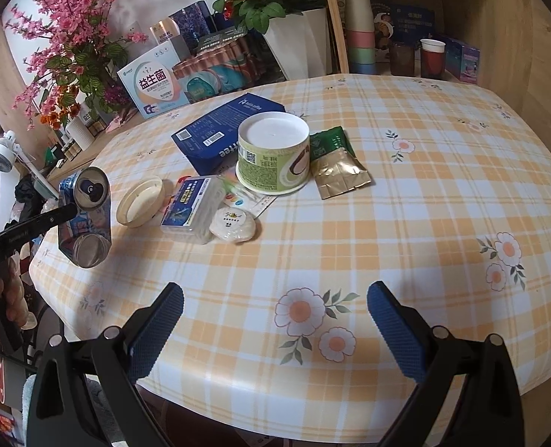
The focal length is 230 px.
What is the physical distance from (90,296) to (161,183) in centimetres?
19.6

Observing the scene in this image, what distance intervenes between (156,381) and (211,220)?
0.175m

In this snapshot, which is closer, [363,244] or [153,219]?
[363,244]

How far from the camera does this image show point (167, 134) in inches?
17.58

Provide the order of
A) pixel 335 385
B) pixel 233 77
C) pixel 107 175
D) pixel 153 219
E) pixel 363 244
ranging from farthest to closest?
pixel 233 77
pixel 107 175
pixel 153 219
pixel 363 244
pixel 335 385

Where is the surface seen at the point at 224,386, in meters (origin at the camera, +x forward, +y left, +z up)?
(0.144, 0.040, -0.128)

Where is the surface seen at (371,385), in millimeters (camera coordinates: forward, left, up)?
(121, -66, -113)

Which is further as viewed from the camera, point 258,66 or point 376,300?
point 258,66

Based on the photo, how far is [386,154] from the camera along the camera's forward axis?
244 mm

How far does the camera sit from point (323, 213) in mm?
217

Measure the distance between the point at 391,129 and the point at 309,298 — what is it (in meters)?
0.252

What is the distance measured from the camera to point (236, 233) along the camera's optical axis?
0.213 metres

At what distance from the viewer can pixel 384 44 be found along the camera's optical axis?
0.465m

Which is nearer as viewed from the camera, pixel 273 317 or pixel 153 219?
pixel 273 317

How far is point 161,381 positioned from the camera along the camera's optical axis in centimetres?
15.6

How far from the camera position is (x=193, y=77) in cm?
49.6

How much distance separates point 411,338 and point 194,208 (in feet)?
0.710

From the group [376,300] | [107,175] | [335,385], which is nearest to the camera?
[376,300]

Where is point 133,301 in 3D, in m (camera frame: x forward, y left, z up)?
(0.210, 0.158, -0.087)

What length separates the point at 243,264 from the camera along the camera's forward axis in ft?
0.676

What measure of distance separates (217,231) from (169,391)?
0.165 m

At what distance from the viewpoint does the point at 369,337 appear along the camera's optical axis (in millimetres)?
142

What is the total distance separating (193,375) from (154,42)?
3.807ft
